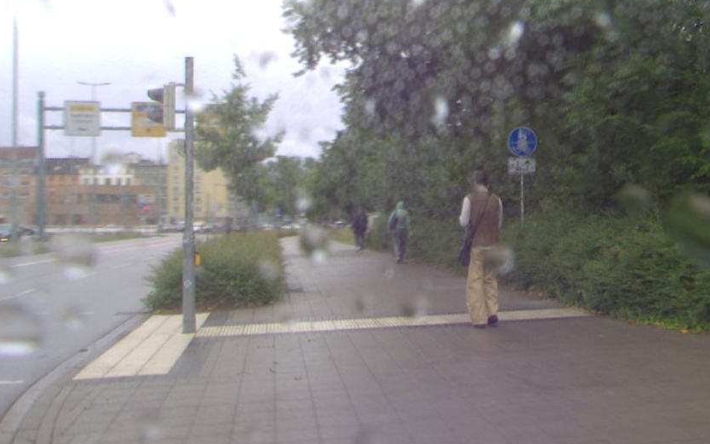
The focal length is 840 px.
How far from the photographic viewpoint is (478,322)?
34.0ft

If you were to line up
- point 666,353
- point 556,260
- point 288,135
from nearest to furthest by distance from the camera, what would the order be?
1. point 666,353
2. point 556,260
3. point 288,135

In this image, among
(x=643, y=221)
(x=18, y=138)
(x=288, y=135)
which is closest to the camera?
(x=643, y=221)

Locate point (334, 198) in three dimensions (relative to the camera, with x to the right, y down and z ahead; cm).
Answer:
(-183, -212, 7736)

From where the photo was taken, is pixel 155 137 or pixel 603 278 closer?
pixel 603 278

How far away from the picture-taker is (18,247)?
36586mm

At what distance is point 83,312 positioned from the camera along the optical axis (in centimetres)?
1400

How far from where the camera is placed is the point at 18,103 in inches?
1513

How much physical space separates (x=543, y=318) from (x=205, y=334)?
14.7 ft

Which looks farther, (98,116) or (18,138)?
(98,116)

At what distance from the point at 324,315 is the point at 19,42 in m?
31.0

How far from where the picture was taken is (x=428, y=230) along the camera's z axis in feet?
83.9

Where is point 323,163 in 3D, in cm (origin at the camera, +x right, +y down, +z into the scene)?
(-275, -513, 7601)

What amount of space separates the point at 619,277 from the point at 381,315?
3.63m

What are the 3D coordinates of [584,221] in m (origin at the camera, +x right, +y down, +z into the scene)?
(4.12, -0.01, 14.88)

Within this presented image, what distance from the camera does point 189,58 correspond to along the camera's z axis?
11113mm

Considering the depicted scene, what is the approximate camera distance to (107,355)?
9499 mm

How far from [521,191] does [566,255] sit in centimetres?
478

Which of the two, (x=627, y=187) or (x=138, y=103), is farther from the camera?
(x=138, y=103)

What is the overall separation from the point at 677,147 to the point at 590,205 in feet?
11.5

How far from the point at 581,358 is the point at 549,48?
44.4 ft

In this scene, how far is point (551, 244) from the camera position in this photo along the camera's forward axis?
45.5 ft

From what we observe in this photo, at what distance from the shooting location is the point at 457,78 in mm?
18269
